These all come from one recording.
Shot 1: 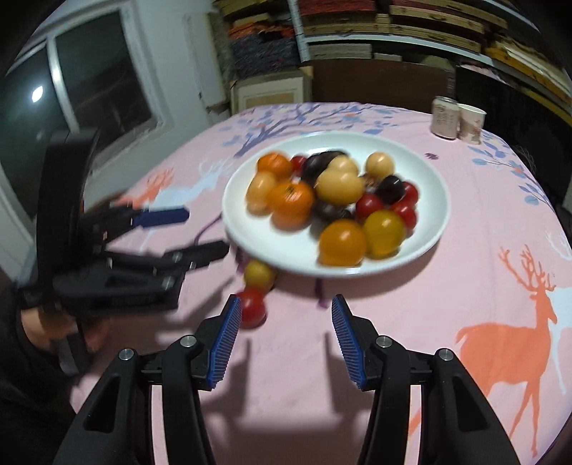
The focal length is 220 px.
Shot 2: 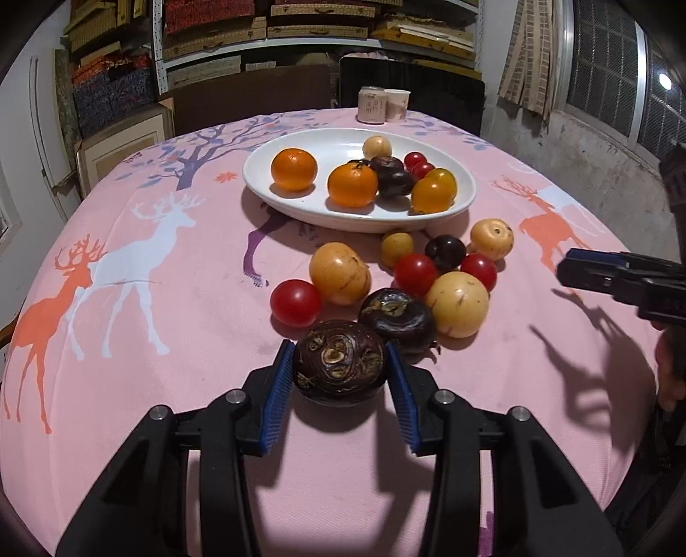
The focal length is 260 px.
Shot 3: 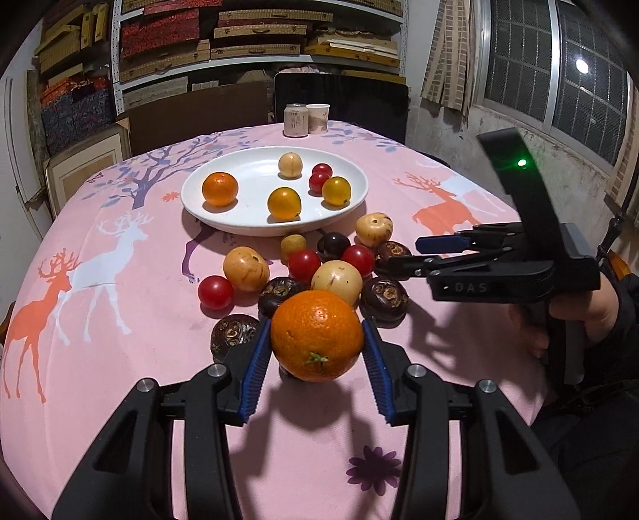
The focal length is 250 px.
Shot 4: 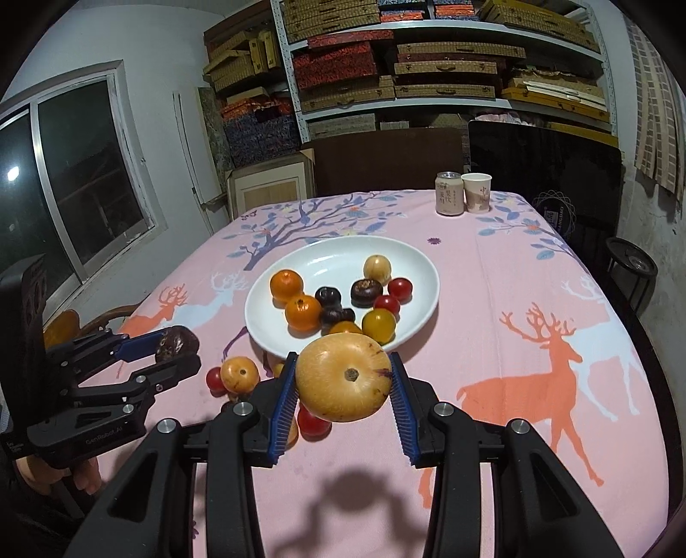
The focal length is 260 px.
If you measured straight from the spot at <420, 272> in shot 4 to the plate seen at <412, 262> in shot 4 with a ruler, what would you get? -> 0.03 m.
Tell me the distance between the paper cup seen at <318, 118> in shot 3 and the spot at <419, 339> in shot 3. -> 0.62 m.
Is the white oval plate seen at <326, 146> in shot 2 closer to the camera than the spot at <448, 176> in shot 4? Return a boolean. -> True
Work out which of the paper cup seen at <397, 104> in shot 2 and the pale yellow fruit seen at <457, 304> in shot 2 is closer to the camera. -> The pale yellow fruit.
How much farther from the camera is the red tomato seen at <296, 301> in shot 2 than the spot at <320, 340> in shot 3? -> 0.05 m.
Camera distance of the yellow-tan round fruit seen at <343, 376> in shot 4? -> 0.10 m.
